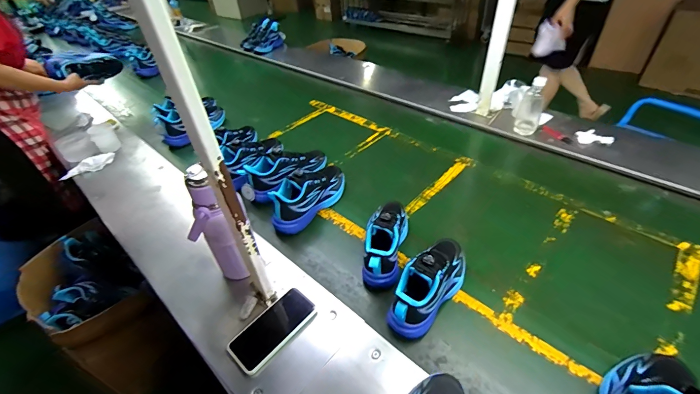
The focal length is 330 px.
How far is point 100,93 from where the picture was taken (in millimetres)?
1584

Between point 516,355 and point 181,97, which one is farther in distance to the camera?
point 516,355

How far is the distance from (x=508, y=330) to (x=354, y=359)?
0.937 ft

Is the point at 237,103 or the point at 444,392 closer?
the point at 444,392

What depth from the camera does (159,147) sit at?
3.898ft

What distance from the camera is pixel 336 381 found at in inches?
21.22

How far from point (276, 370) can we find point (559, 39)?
6.262 ft

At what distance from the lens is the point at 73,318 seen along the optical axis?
96.5 cm

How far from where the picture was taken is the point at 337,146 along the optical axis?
42.58 inches

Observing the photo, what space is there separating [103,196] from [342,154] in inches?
28.26

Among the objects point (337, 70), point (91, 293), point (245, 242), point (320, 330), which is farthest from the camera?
point (337, 70)

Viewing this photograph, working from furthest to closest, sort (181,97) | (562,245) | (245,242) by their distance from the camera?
(562,245) > (245,242) > (181,97)

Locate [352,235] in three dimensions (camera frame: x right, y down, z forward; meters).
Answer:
(0.007, 0.093, 0.808)

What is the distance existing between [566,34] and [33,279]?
92.29 inches

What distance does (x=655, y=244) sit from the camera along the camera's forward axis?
0.72 m

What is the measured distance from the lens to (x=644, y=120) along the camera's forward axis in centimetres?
174.3

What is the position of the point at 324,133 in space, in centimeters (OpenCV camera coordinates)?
(-9.0, -22.1, 115.2)

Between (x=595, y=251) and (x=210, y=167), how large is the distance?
782 mm

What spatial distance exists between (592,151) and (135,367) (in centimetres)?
154.4

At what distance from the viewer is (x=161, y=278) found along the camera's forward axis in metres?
0.74

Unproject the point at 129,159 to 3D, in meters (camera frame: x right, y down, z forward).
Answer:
(-0.711, -0.122, 1.068)

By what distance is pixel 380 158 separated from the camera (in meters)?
1.03

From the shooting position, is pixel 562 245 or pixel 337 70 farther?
pixel 337 70
